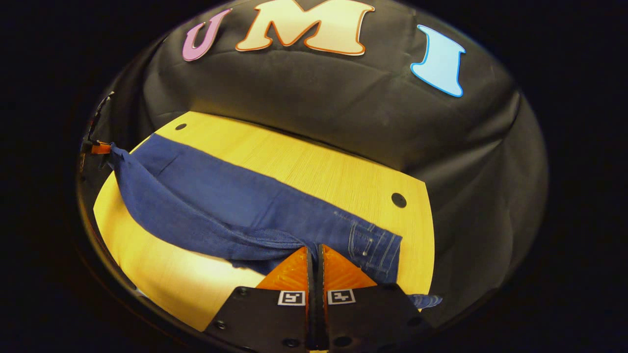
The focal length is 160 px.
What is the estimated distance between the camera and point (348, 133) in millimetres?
443

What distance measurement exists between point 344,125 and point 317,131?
87 mm

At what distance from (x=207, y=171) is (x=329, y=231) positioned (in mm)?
325

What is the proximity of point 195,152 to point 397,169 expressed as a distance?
645 mm

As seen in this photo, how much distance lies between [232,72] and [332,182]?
0.529 metres

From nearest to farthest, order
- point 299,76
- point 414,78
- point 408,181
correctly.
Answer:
1. point 414,78
2. point 299,76
3. point 408,181

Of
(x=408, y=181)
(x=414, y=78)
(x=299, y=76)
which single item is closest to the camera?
(x=414, y=78)

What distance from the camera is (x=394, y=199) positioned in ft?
1.277

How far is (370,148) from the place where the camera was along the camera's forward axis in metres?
0.463

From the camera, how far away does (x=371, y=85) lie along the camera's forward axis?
12.48 inches

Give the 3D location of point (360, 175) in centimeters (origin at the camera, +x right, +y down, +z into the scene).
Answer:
(13.0, -1.7, 42.9)

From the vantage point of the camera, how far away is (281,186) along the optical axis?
0.344 metres

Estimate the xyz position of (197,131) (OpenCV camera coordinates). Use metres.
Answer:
(-0.428, -0.206, 0.434)

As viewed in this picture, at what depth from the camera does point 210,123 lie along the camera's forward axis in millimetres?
475

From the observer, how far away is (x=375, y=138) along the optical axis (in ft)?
1.412

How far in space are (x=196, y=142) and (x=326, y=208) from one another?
46.4cm

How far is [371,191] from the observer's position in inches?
15.46

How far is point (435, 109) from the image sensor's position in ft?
0.965

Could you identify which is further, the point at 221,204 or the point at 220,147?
the point at 220,147

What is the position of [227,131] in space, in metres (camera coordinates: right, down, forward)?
(-0.296, -0.192, 0.457)

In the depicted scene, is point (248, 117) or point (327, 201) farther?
point (248, 117)

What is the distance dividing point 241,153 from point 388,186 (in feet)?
1.406

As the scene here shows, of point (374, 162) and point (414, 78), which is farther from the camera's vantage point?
point (374, 162)
